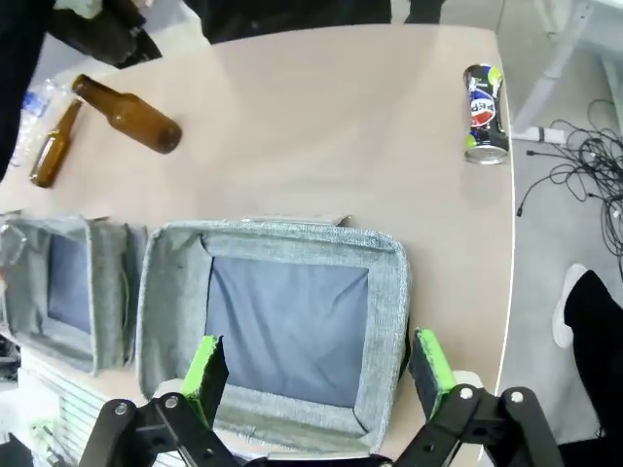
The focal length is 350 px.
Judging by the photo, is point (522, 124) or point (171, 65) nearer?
point (171, 65)

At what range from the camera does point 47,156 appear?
21.60 inches

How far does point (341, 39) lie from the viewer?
445 mm

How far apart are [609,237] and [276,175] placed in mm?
1320

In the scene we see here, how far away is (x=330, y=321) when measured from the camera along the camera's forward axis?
388 mm

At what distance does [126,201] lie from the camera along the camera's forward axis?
507 mm

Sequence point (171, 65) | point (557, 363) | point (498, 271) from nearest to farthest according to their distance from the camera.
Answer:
point (498, 271), point (171, 65), point (557, 363)

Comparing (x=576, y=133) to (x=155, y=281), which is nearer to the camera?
(x=155, y=281)

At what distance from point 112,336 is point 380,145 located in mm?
429

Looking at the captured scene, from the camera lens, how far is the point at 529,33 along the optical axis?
1178 millimetres

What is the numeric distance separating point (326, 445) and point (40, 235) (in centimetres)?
61.8

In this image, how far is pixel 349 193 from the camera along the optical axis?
408 mm

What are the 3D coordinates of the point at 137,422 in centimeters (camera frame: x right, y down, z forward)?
(-5.3, 5.5, 8.7)

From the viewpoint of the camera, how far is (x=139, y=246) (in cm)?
47.8

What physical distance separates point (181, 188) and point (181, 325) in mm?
193

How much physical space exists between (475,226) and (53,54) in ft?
10.674

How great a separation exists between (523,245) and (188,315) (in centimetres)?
113.9

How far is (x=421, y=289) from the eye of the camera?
0.370 meters

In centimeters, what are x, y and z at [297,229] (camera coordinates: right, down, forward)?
(-1.3, -1.0, 32.8)

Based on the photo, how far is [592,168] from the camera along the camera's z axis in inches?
41.33

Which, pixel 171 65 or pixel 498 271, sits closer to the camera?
pixel 498 271

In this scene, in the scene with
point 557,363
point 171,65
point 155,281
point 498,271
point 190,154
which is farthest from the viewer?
point 557,363

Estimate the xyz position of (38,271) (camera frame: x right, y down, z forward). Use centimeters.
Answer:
(-52.1, 6.0, 52.4)
